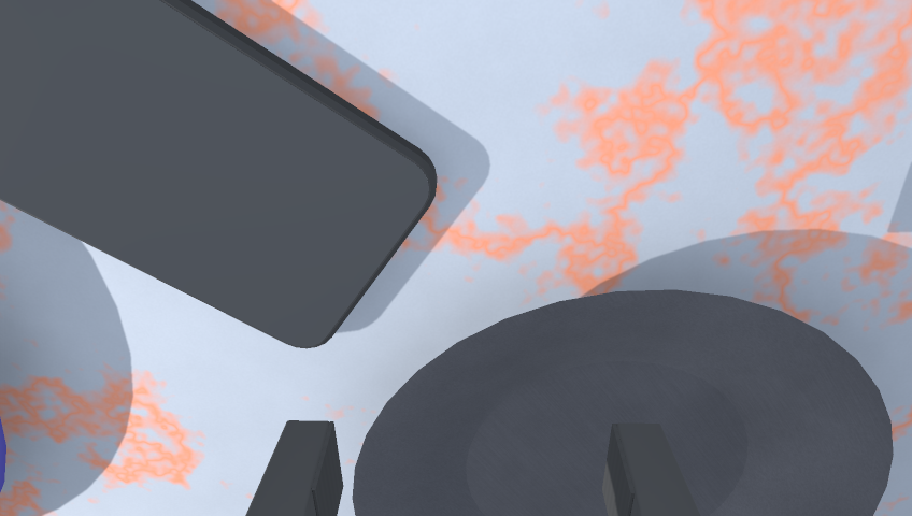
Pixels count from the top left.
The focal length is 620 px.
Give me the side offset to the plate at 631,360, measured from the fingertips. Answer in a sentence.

My estimate is 2.1 in right.

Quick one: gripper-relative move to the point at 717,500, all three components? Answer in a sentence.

Head 3.8 in right, 3.9 in down and 2.8 in forward.

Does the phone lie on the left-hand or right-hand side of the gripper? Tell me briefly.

Going by the photo, left.

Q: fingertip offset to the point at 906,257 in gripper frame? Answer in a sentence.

Head 5.2 in right, 0.3 in up and 2.9 in forward.

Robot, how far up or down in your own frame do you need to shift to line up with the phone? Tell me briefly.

1.7 in up in the wrist view.

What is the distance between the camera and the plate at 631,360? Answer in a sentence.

I'd say 8.0 in.

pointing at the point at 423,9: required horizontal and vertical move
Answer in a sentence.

The move is 0.5 in left and 3.1 in up.

